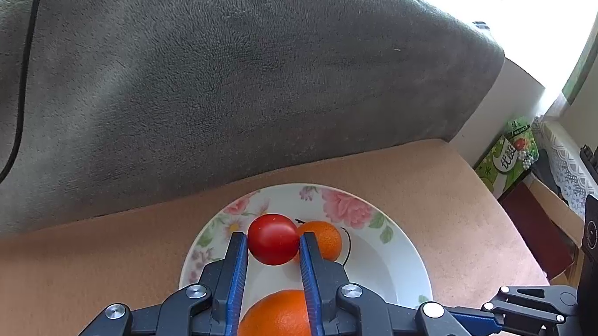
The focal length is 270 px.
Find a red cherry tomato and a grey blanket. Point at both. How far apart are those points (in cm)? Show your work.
Red cherry tomato: at (273, 234), depth: about 11.7 cm
Grey blanket: at (187, 66), depth: about 11.9 cm
Difference across the image: about 8.9 cm
Depth difference = 11.9 - 11.7 = 0.2 cm
Straight-line distance = sqrt(difference across the image^2 + depth difference^2) = sqrt(8.9^2 + 0.2^2) = 8.9 cm
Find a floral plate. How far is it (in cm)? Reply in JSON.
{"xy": [385, 262], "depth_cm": 19.6}
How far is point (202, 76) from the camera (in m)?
0.127
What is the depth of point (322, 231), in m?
0.182
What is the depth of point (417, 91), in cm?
23.7
